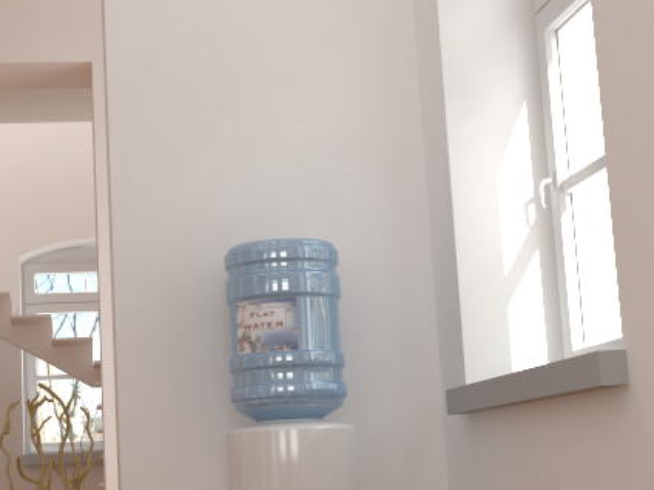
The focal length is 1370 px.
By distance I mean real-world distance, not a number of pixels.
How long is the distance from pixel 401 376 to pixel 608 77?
69.6 inches

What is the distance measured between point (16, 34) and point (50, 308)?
4.38 metres

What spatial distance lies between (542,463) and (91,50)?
4283mm

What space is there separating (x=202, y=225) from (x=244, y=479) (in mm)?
955

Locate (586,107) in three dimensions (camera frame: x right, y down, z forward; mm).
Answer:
(878, -468, 4737)

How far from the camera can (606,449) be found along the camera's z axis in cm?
334

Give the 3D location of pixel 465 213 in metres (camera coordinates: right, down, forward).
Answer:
(0.46, -0.10, 4.59)

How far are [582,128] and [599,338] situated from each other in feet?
2.34

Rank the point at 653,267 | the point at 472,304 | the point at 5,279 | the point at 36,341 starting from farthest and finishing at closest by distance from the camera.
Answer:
the point at 5,279 → the point at 36,341 → the point at 472,304 → the point at 653,267

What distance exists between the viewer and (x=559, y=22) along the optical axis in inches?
179

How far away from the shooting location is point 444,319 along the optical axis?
472 centimetres

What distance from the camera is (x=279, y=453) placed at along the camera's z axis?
4199mm

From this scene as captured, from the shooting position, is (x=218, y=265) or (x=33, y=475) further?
(x=33, y=475)

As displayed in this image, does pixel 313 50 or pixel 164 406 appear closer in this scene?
pixel 164 406

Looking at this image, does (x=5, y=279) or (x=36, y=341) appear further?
(x=5, y=279)

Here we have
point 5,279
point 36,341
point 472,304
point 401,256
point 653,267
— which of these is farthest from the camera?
point 5,279

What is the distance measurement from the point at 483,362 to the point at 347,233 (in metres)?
0.68

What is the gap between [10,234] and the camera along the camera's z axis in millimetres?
10952

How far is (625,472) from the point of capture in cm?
324

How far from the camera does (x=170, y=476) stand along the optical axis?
180 inches

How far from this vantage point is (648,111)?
10.0 feet

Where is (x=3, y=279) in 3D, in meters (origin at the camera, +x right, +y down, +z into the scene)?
(-2.61, 0.28, 10.88)

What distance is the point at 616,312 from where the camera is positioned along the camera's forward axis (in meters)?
4.63
